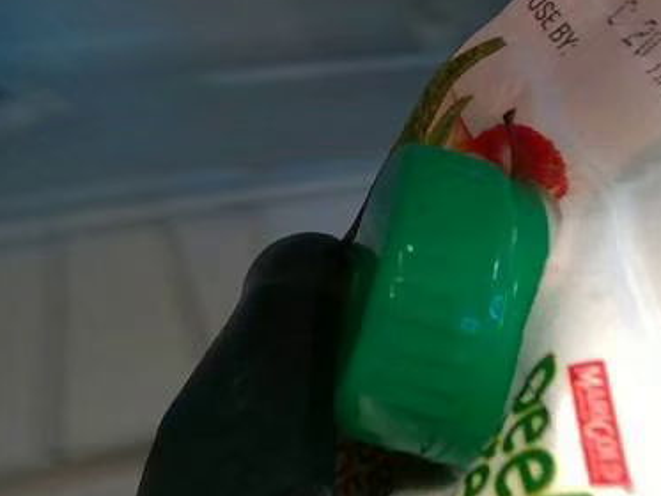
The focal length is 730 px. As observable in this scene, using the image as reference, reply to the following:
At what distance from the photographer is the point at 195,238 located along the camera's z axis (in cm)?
22.0

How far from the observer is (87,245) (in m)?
0.216

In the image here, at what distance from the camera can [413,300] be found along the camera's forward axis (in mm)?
59

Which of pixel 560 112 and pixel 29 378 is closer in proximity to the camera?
pixel 560 112

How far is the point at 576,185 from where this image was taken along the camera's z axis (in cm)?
6.7

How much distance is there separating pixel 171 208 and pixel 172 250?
2.3 cm

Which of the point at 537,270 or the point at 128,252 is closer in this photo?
the point at 537,270

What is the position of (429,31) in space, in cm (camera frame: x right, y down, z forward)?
(5.0, -10.9, 35.3)

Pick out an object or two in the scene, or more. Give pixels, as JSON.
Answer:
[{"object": "white juice carton", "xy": [653, 348]}]

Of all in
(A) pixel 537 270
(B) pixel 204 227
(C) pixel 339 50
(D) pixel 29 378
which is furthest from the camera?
(C) pixel 339 50

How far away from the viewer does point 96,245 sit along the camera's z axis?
216 millimetres

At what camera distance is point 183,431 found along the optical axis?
0.063 meters

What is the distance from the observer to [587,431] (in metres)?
0.062

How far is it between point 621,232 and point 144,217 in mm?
186

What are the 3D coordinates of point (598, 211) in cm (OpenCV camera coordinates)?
(2.4, -0.3, 6.5)

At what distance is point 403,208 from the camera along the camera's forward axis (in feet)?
0.204

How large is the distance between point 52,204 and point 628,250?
0.207 meters
